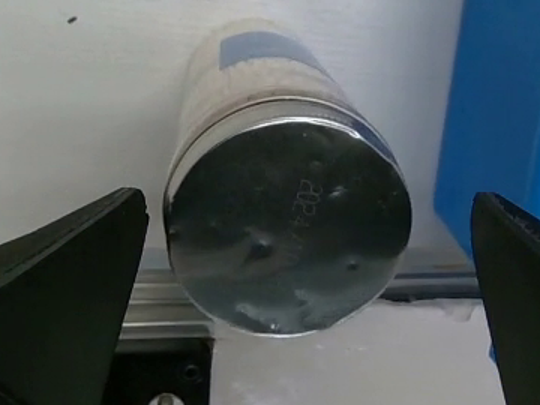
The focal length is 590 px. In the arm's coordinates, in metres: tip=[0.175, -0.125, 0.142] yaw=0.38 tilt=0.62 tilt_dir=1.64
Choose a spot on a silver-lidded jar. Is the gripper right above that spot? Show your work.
Silver-lidded jar: pixel (288, 203)
Spot straight below the gripper: (304, 203)
Gap right in the image: about -0.007 m
Gap up in the image: about 0.008 m
Image right, in the arm's axes = (cos(yaw), sin(yaw)) = (cos(0.38), sin(0.38)) = (0.929, 0.371)
Image up, in the arm's axes = (-sin(yaw), cos(yaw)) = (-0.371, 0.929)
Move = gap right * image right + gap up * image up = -0.007 * (0.929, 0.371) + 0.008 * (-0.371, 0.929) = (-0.009, 0.005) m
New position = tip + move = (0.175, -0.125) + (-0.009, 0.005) = (0.166, -0.120) m
Distance to move = sqrt((-0.009)^2 + 0.005^2) = 0.010 m
Lined up (within 0.02 m)? 0.010 < 0.02, so yes
